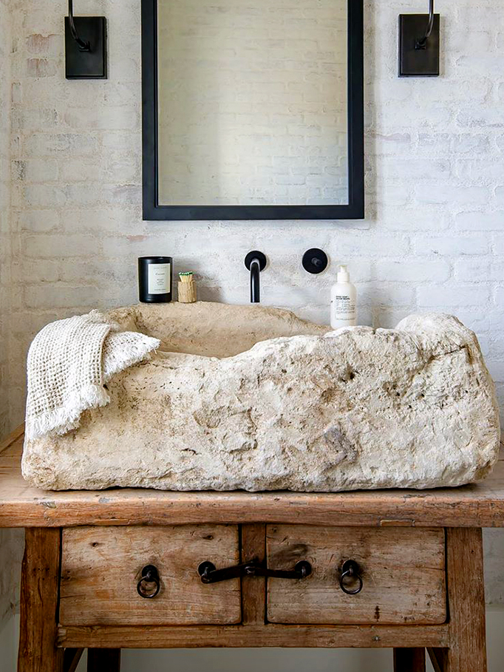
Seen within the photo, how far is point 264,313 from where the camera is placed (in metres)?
1.52

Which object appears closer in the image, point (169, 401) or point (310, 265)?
point (169, 401)

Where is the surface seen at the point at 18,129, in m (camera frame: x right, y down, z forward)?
(-0.61, -0.54, 1.59)

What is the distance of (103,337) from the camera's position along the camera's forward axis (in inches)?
43.4

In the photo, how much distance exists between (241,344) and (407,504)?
0.60 metres

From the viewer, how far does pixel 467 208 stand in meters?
1.63

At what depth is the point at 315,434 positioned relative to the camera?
1057 millimetres

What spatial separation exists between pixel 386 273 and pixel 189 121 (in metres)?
0.66

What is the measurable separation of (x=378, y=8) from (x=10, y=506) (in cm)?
145

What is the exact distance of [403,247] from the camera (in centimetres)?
164

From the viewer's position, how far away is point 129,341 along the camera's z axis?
111cm

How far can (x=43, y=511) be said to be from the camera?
1060 millimetres

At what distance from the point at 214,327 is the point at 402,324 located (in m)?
0.47

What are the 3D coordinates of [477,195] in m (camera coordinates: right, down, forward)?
(0.60, -0.37, 1.62)

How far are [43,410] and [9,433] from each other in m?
0.63

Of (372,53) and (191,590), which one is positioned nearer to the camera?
(191,590)

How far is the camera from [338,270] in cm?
162

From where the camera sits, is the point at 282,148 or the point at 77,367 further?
the point at 282,148

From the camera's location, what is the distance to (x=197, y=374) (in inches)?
42.3

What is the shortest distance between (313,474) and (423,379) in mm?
248

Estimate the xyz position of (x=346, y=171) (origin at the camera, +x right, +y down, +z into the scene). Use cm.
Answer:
(25, -43, 160)
